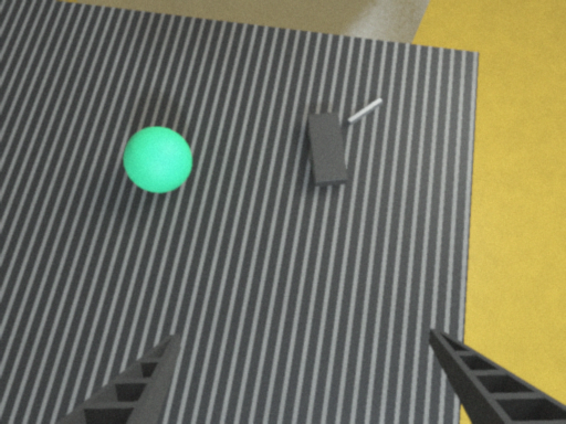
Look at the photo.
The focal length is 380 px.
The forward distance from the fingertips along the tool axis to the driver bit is 29.5 cm.
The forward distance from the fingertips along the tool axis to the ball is 21.6 cm.
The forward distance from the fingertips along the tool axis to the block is 26.3 cm.
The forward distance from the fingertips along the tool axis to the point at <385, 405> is 14.3 cm.
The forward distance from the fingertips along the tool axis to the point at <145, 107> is 32.0 cm.
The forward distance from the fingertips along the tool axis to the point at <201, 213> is 24.9 cm.
